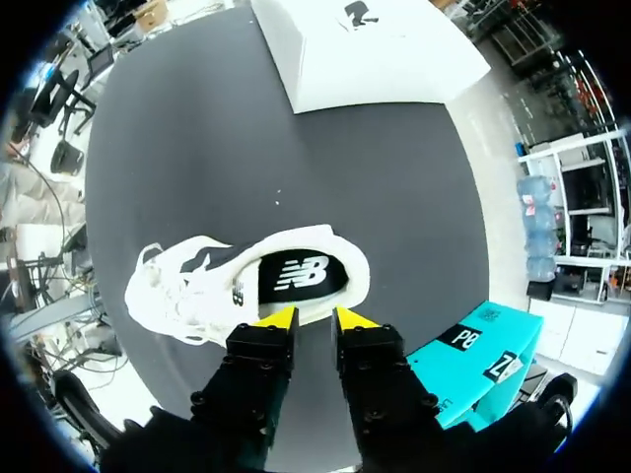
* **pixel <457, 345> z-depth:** 24.4 centimeters
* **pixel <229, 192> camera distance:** 23.9 centimeters
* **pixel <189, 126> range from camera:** 22.8 centimeters
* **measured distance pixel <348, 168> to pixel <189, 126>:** 23.4 centimeters
